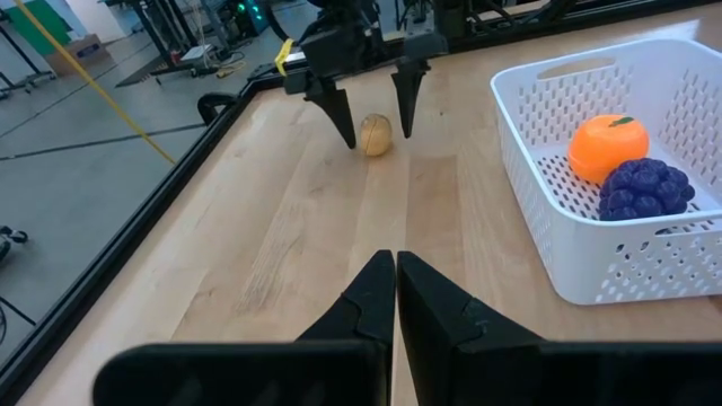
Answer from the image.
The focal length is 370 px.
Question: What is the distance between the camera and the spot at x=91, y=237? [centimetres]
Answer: 209.5 centimeters.

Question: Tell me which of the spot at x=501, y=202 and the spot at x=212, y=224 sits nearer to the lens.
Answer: The spot at x=501, y=202.

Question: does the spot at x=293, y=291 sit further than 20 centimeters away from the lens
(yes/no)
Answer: Yes.

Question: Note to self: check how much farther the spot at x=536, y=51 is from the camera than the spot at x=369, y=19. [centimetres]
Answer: 17.0 centimeters.

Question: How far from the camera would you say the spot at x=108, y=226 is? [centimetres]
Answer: 214.5 centimeters.

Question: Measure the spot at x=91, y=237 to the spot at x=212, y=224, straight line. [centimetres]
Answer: 219.7 centimeters.

